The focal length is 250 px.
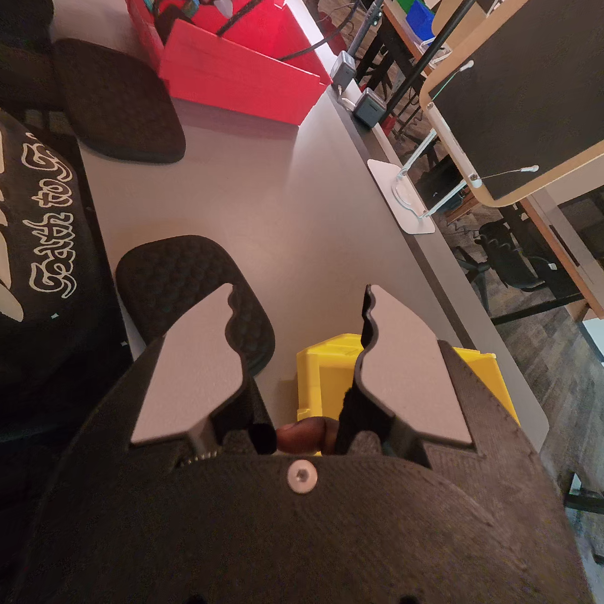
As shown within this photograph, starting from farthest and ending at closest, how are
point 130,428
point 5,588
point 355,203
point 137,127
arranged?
point 355,203
point 137,127
point 5,588
point 130,428

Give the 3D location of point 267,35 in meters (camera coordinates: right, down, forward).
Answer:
(-0.073, -0.564, 0.536)

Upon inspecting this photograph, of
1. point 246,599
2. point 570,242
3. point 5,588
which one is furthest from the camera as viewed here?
point 570,242

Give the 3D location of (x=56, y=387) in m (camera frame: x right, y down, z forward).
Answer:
(-0.262, 0.091, 0.270)

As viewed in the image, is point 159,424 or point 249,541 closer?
point 249,541

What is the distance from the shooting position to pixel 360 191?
0.576 metres

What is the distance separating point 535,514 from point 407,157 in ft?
10.504

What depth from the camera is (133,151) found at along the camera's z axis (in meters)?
0.312

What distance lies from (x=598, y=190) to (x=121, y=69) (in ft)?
8.669

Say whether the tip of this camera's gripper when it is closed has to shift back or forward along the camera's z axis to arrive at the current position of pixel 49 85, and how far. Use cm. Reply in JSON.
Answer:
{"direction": "forward", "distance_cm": 19.2}

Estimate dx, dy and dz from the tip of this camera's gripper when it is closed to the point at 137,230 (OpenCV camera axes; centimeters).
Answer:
(-18.8, -7.4, 14.6)

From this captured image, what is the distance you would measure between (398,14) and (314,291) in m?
2.487

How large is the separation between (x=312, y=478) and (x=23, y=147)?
1.259 feet

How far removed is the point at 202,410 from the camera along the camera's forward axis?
66 mm

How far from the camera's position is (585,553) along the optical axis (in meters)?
1.631

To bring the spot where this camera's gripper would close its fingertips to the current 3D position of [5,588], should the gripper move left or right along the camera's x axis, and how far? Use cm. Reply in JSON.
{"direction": "left", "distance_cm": 23.4}

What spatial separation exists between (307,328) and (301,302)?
0.127ft

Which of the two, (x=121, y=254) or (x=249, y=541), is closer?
(x=249, y=541)

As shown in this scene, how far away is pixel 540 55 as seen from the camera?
43.6 cm

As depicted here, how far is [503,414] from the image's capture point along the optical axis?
0.066m

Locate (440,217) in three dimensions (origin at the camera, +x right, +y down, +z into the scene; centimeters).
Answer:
(139.6, -84.6, 254.7)

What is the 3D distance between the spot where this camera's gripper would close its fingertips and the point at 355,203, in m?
0.463

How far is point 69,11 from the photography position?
361 mm

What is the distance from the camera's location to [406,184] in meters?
0.699

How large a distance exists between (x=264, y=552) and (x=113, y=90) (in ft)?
1.581

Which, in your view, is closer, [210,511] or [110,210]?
[210,511]

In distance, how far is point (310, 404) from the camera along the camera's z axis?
26.0 centimetres
